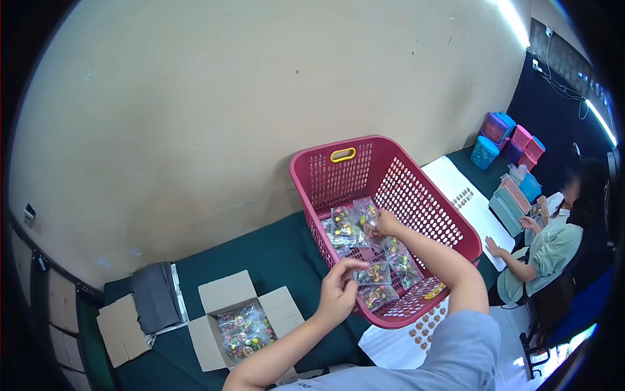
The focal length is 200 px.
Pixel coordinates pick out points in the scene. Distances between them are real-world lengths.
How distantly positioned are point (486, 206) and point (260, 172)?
1.28m

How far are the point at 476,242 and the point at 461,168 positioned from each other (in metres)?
0.95

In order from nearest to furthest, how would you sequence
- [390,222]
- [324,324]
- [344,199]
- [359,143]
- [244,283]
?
[324,324] → [390,222] → [244,283] → [359,143] → [344,199]

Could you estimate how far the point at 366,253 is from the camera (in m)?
0.73

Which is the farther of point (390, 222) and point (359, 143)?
point (359, 143)

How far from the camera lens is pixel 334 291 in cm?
30.1

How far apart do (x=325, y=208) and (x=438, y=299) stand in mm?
576

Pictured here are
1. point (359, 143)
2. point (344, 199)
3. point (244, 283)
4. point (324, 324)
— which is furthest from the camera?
point (344, 199)

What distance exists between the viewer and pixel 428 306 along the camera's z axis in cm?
32.4

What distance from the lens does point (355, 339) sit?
53.3cm

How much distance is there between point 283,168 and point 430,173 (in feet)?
2.97

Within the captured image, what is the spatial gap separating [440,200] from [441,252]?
0.877ft

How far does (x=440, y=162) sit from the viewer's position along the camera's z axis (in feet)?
3.69

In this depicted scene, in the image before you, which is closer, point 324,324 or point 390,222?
point 324,324

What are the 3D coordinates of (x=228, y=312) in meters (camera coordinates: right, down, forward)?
(-0.306, 0.398, 0.565)

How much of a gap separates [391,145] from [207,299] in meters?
0.85

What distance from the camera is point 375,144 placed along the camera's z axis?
2.355 ft

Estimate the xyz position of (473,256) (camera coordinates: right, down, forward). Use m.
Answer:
(0.448, 0.165, 0.419)

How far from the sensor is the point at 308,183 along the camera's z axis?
0.69 m

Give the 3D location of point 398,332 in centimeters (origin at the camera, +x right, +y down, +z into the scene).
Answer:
(28.9, 46.5, 53.7)

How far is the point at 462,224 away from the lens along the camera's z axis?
48.9 cm

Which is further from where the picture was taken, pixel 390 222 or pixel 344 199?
pixel 344 199

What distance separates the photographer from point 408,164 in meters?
0.66
